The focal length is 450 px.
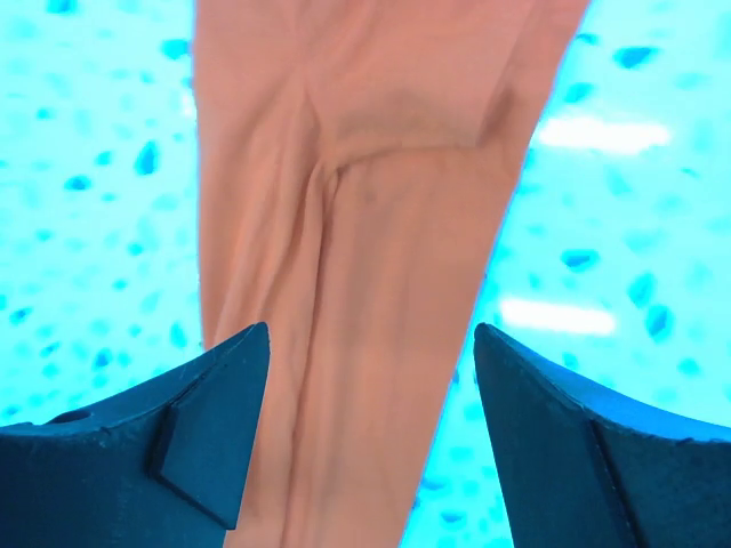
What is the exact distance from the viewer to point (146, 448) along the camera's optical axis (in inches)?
2.74

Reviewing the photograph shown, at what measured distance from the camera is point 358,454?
32.6 centimetres

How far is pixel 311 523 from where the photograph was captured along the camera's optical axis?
0.35 m

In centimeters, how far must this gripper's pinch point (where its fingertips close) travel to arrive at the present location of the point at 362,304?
14.3

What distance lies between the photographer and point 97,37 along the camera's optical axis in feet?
0.90

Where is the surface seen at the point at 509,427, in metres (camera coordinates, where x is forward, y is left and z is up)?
(0.111, -0.033, -0.036)

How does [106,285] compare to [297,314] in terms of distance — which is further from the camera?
[106,285]

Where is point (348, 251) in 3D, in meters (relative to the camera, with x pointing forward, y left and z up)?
(0.283, 0.016, 0.018)

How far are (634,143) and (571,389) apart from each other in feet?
0.66

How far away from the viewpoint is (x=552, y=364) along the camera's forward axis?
4.16 inches

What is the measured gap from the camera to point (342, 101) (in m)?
0.25

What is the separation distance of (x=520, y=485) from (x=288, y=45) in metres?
0.25

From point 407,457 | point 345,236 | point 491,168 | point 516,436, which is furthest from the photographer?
point 407,457

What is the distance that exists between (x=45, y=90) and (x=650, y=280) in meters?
0.39

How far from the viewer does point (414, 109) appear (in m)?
0.24

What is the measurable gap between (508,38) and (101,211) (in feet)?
0.92

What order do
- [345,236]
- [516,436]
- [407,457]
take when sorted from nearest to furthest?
[516,436]
[345,236]
[407,457]

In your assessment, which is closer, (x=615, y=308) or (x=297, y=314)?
(x=615, y=308)

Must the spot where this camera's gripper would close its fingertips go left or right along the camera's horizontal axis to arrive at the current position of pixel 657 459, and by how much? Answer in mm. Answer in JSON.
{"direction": "right", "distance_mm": 35}

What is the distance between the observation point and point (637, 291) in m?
0.26

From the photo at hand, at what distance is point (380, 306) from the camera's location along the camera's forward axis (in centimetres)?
29.0

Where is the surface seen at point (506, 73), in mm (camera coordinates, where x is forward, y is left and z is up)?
(228, -67, 106)

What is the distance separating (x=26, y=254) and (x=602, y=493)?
0.40 m

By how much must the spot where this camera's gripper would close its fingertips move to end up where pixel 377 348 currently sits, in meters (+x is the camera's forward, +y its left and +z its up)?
(0.149, -0.003, -0.027)

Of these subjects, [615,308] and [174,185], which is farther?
[174,185]

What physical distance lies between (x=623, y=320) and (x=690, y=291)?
0.126ft

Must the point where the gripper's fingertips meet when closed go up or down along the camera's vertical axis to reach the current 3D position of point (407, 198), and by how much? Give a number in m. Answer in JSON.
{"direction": "up", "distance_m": 0.067}
